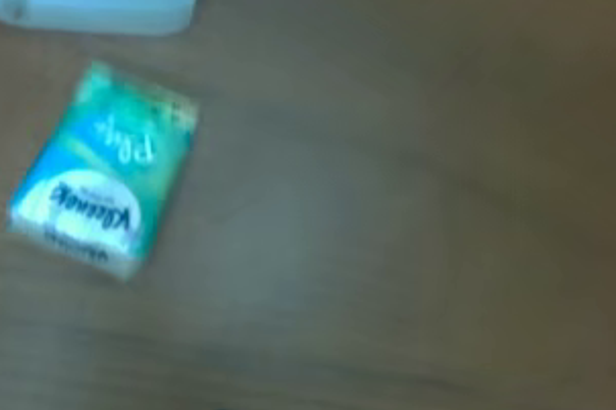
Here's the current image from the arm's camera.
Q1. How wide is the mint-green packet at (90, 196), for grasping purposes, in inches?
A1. Around 2.1 in.

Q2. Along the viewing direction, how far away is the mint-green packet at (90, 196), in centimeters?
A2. Around 26.8 cm.

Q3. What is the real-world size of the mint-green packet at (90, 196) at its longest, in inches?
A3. Around 3.2 in.

